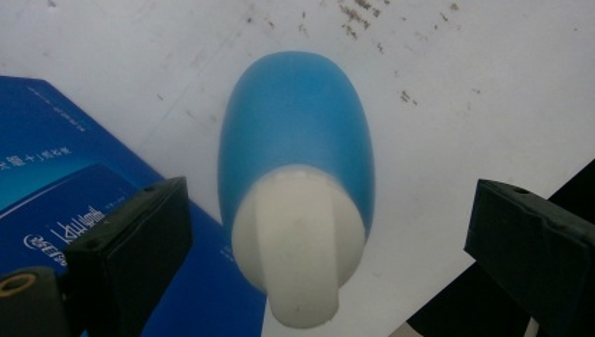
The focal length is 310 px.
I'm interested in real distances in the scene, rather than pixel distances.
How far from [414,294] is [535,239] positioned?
25.6cm

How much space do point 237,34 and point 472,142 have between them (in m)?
0.21

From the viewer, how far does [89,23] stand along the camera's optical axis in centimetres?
23.3

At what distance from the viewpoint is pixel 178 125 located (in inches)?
9.93

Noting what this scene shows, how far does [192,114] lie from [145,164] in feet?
0.19

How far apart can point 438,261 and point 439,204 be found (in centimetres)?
5.8

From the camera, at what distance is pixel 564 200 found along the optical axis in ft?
0.94

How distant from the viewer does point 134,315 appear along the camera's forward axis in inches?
2.68

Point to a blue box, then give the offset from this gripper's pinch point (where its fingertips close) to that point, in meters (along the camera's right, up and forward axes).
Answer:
[63, 204], offset (-0.135, -0.012, 0.049)

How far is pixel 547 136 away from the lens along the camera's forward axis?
0.852 feet

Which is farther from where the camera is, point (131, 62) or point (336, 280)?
point (131, 62)

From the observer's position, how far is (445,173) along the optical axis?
26.6cm

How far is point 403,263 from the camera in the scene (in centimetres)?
28.7

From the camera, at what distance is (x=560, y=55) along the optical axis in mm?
243

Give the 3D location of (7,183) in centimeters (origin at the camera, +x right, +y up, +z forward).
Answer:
(-14.2, -0.7, 14.8)

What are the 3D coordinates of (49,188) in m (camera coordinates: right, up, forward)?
(-0.134, -0.011, 0.164)

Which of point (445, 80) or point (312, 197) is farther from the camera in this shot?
point (445, 80)

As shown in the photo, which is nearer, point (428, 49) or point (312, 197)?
point (312, 197)
